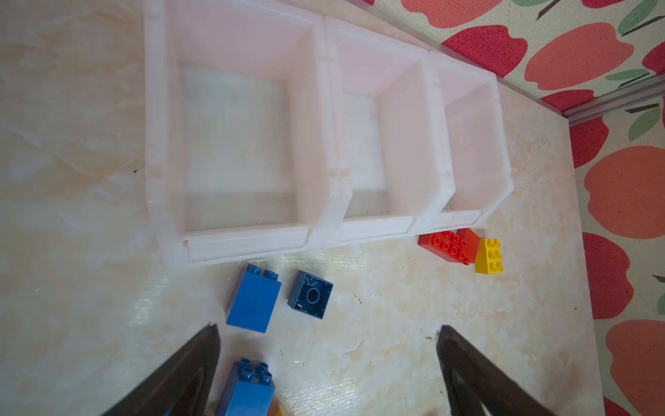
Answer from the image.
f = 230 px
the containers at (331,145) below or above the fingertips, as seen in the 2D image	above
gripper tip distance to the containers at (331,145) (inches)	5
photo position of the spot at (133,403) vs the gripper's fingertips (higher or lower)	lower
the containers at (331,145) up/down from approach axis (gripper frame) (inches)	2 up
